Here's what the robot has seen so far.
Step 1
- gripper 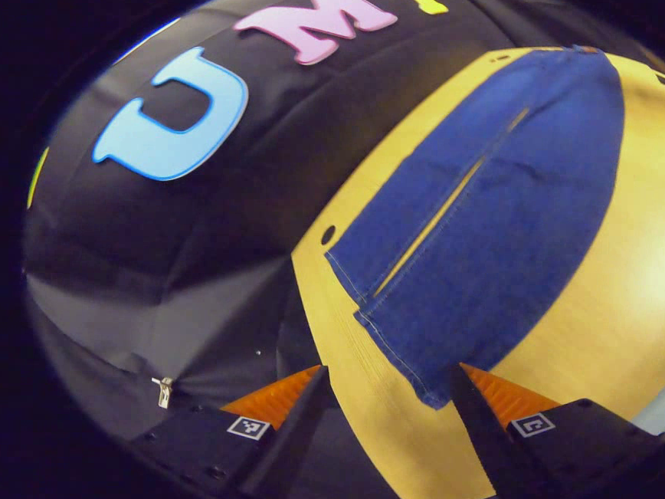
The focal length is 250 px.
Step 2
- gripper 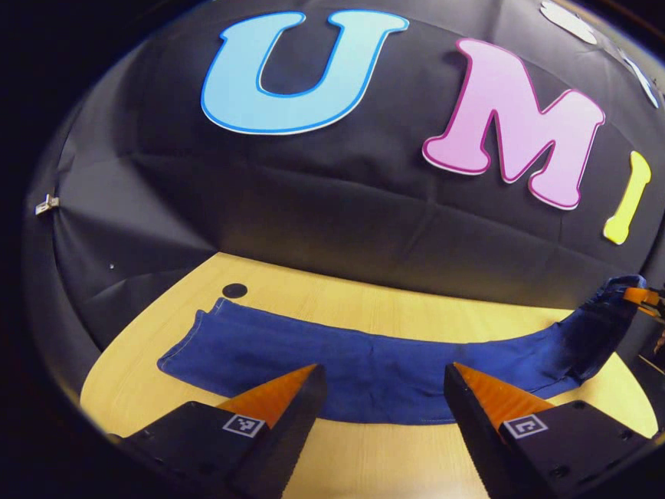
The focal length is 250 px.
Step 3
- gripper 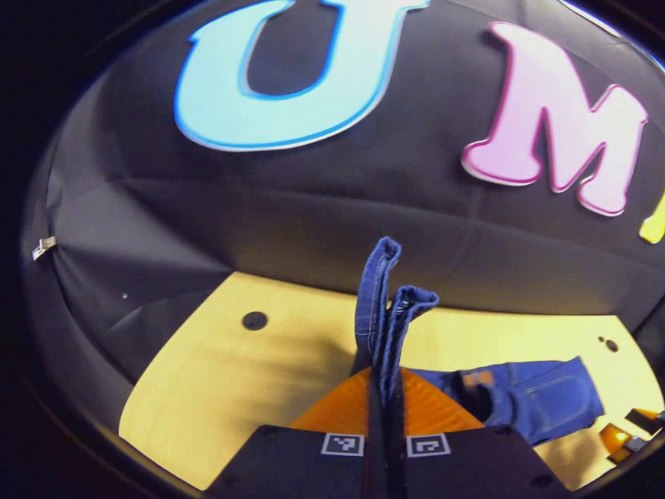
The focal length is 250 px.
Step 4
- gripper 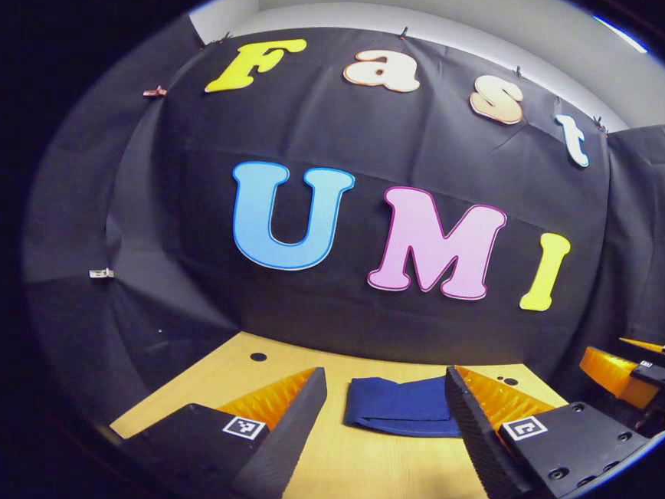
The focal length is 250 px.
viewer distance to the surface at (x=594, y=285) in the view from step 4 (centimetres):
51.7
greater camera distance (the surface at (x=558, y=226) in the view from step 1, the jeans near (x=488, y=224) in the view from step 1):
jeans near (x=488, y=224) in the view from step 1
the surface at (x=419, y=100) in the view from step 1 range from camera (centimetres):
56.0
